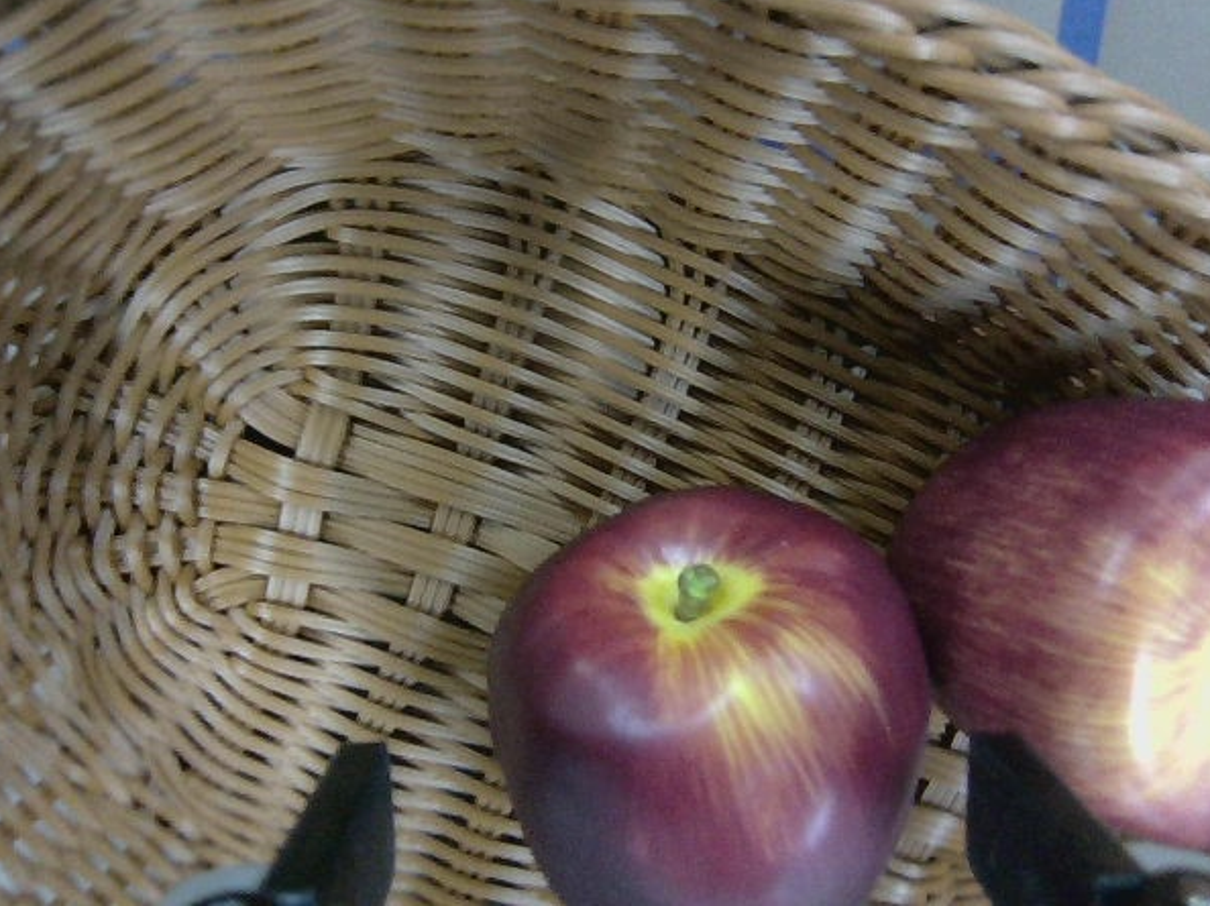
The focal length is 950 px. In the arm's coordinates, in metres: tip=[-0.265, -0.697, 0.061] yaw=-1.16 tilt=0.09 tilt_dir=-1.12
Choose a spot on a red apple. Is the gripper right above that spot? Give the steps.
Red apple: at (709, 683)
Where the gripper would land: (672, 758)
Error right in the image ≈ 0.003 m
Error up in the image ≈ 0.019 m
Image right, in the arm's axes = (cos(yaw), sin(yaw)) = (cos(-1.16), sin(-1.16)) = (0.399, -0.917)
Image up, in the arm's axes = (-sin(yaw), cos(yaw)) = (0.917, 0.399)
Move = error right · image right + error up · image up = 0.003 · (0.399, -0.917) + 0.019 · (0.917, 0.399) = (0.019, 0.005) m
Target = tip + move = (-0.265, -0.697) + (0.019, 0.005) = (-0.246, -0.692) m
Distance to move = √(0.019² + 0.005²) = 0.01965 m
Lined up (within 0.02 m)? 0.01965 < 0.02, so yes
